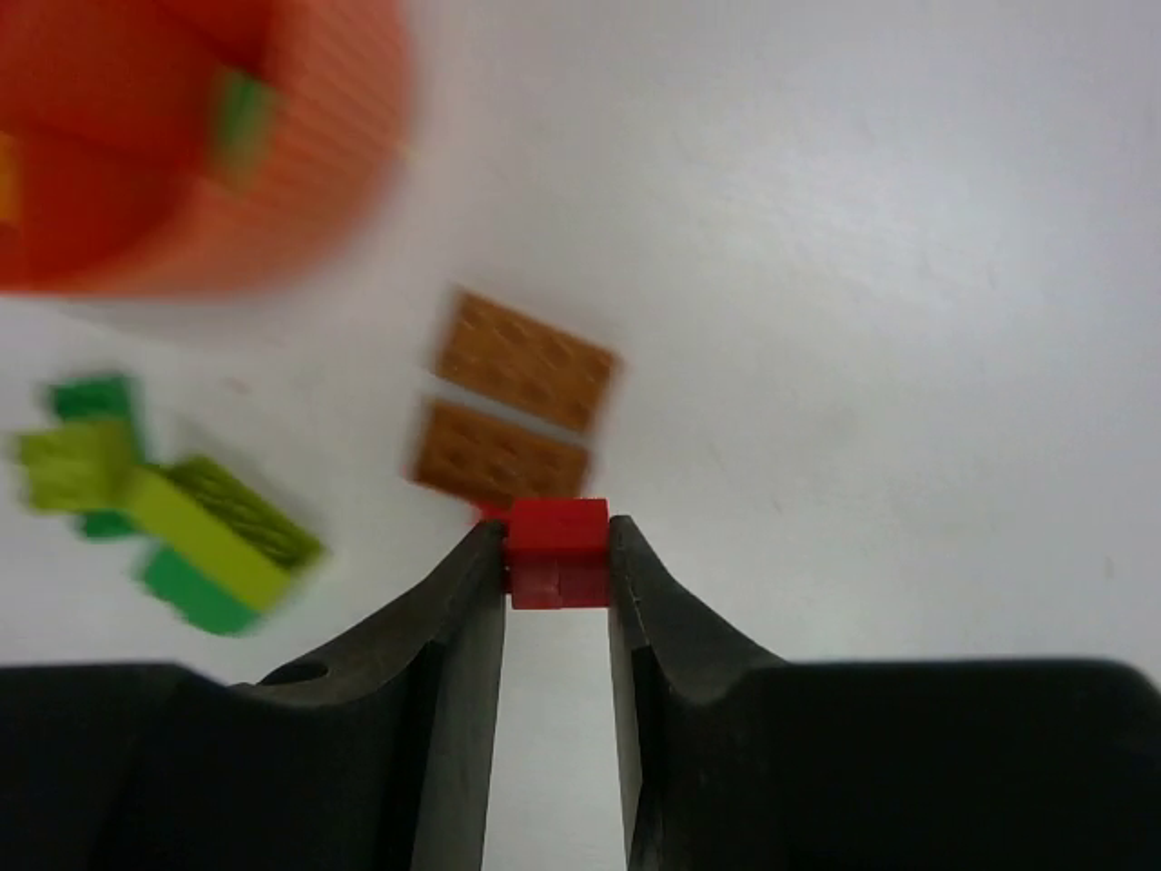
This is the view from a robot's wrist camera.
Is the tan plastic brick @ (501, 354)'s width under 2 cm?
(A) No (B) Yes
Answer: A
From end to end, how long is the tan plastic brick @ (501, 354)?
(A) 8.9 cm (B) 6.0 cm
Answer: B
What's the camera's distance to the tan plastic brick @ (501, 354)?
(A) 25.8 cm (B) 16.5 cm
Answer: A
